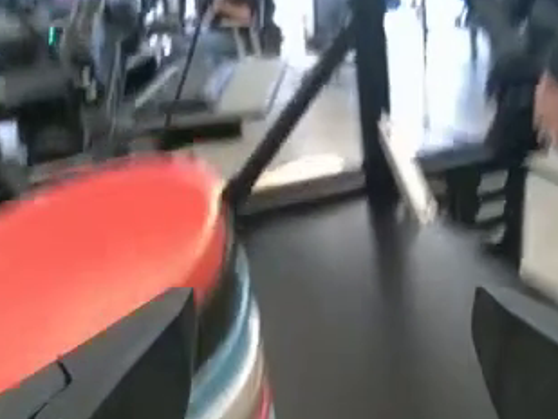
### How much greater is the camera distance to point x=177, y=145 than to point x=519, y=159 in mm?
by 212 mm

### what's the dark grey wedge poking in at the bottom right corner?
a gripper finger

### Pick the nearer of point x=114, y=219 and point x=176, y=103.
Point x=114, y=219 is nearer the lens.

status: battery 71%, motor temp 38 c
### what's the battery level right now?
71%

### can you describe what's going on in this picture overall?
it's a blurry view of what looks like a gym, with dark equipment and bright light in the background. a stack of round, colorful things with a red top sits on the left, next to a dark floor and a black frame. parts of a gripper show at the bottom edges.

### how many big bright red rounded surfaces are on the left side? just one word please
one

